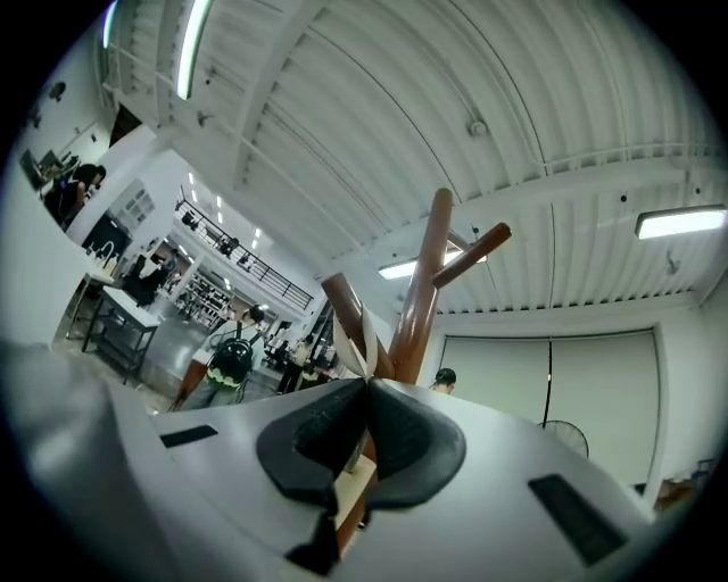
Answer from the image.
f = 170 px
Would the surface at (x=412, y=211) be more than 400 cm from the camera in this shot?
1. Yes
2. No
2
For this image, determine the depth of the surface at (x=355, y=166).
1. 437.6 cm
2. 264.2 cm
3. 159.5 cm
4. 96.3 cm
3
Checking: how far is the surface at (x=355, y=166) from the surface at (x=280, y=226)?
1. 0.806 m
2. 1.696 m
2
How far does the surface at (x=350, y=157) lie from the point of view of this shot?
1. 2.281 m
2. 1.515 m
2
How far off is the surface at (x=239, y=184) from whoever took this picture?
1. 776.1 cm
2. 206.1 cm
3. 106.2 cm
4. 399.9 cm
2
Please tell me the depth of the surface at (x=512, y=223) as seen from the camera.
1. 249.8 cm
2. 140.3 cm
2
